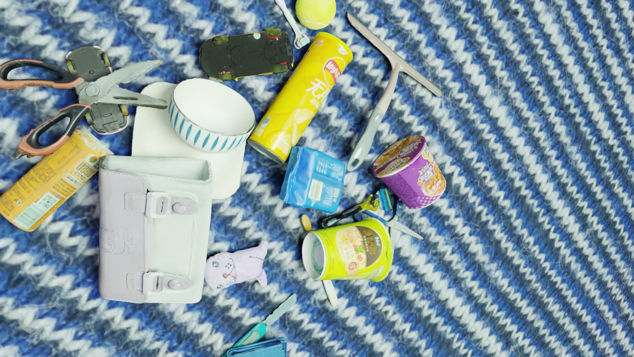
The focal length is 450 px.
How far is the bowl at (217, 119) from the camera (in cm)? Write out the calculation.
Edges: (169, 115), (254, 115)
Actual size parallel to the image plane ≈ 11.8 cm
Size in pixels = 254 - 169 = 85 px
Depth = focal length * actual size / size in pixels = 450 * 11.8 / 85 = 62.5 cm
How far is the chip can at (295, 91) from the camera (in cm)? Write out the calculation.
Edges: (338, 38), (263, 154)
Actual size parallel to the image plane ≈ 22.3 cm
Size in pixels = sqrt((338 - 263)^2 + (154 - 38)^2) = 138 px
Depth = focal length * actual size / size in pixels = 450 * 22.3 / 138 = 72.7 cm
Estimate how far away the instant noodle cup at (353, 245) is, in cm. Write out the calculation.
Edges: (302, 250), (392, 250)
Actual size parallel to the image plane ≈ 15.2 cm
Size in pixels = 392 - 302 = 90 px
Depth = focal length * actual size / size in pixels = 450 * 15.2 / 90 = 76.0 cm
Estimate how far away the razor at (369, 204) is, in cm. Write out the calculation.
Edges: (321, 221), (391, 202)
Actual size parallel to the image plane ≈ 13.0 cm
Size in pixels = sqrt((391 - 321)^2 + (221 - 202)^2) = 73 px
Depth = focal length * actual size / size in pixels = 450 * 13.0 / 73 = 80.1 cm
